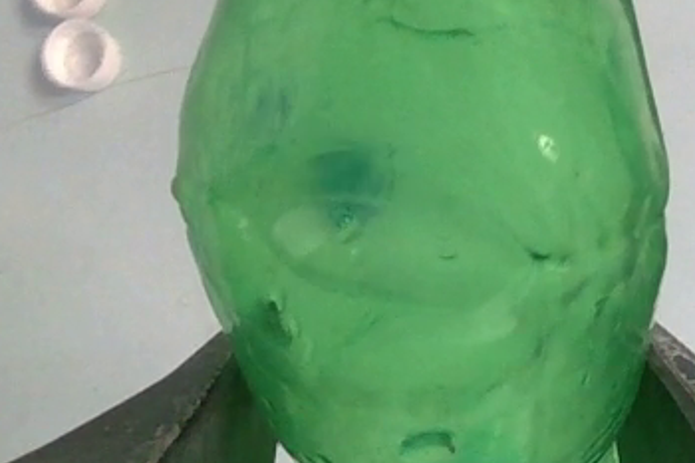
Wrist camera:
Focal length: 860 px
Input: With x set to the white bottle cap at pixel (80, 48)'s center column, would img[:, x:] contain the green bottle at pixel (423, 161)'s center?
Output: yes
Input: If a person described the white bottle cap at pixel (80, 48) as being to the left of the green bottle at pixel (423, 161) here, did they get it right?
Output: yes
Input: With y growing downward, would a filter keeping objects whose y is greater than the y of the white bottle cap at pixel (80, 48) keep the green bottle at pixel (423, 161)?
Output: yes
